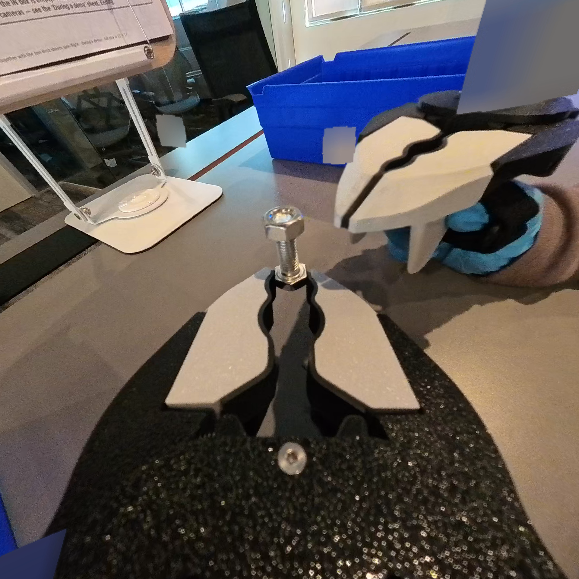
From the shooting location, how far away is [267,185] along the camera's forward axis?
368mm

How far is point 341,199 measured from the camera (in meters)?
0.101

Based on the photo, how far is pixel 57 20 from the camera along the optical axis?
24.2 cm

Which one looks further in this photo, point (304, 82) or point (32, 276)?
point (304, 82)

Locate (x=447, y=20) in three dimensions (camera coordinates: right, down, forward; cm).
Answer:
(172.8, -293.7, 264.8)

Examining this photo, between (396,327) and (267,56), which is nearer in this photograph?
(396,327)

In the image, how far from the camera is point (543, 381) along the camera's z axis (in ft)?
0.472

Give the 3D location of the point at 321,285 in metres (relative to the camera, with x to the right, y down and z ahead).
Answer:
(0.015, -0.002, 0.112)

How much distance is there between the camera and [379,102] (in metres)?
0.276

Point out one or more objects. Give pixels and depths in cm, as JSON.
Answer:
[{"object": "silver bolt", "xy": [286, 254], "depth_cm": 11.1}, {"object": "grey table", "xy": [125, 313], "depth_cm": 23.3}, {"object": "white sign stand", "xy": [141, 213], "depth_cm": 34.9}, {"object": "blue bin", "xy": [344, 103], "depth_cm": 29.6}, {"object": "silver nut", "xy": [283, 224], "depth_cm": 9.7}]

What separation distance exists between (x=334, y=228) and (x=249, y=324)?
210 millimetres

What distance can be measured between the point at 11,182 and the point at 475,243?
4.060 meters

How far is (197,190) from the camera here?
380mm

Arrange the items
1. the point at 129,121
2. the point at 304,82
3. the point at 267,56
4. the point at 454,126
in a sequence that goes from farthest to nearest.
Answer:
the point at 129,121, the point at 267,56, the point at 304,82, the point at 454,126

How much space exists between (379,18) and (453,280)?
4.324 m

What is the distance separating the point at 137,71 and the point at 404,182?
0.394 metres

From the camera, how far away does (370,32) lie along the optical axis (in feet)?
9.915

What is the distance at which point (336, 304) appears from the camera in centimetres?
10.0
